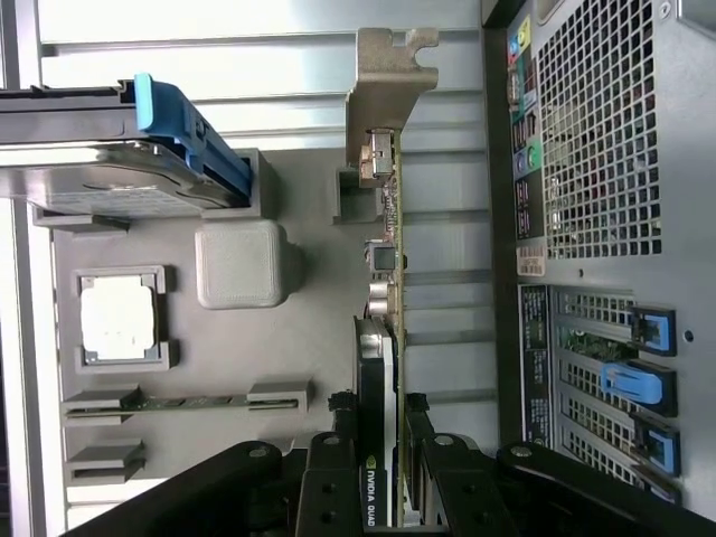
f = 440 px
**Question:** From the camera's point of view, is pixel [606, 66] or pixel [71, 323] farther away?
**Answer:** Pixel [71, 323]

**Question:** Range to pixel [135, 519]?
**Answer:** 7.6 cm

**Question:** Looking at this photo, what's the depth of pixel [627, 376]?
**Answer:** 16.2 cm

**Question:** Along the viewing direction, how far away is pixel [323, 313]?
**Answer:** 28.7 cm

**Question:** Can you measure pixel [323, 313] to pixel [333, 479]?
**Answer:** 20.1 cm

